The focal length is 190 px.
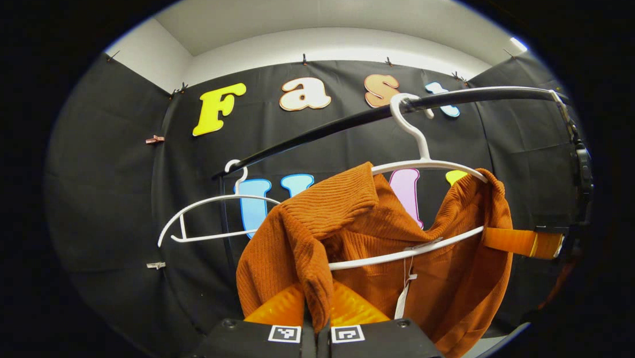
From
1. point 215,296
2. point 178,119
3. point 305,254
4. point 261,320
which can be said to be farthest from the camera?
point 178,119

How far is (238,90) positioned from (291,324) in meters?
1.05

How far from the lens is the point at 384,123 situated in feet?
2.45

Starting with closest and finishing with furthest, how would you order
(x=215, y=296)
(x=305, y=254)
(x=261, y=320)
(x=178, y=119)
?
(x=261, y=320)
(x=305, y=254)
(x=215, y=296)
(x=178, y=119)

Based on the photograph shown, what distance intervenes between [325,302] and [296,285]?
0.120 feet

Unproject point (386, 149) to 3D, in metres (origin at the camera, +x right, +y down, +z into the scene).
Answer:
(0.286, -0.142, 0.720)

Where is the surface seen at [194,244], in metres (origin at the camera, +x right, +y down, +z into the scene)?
(-0.571, 0.330, 0.658)

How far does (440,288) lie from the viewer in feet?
0.58

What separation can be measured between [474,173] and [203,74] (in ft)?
5.02

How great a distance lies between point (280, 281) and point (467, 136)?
1.08 metres

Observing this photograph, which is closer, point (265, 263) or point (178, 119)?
point (265, 263)

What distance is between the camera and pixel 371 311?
7.6 centimetres

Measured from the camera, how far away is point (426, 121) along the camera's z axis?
0.74 metres

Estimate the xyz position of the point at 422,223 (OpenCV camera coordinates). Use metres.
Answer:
(0.424, 0.198, 0.636)

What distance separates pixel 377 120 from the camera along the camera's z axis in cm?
20.8

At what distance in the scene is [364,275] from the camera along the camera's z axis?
0.584 feet

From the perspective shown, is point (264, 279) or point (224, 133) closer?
point (264, 279)

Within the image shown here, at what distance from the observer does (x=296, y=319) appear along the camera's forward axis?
2.77 inches

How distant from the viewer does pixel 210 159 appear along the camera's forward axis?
73.8cm

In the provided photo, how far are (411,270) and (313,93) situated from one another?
864mm

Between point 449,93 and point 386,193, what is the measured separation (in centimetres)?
15.4

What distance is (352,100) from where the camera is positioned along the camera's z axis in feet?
2.56

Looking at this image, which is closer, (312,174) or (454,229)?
(454,229)
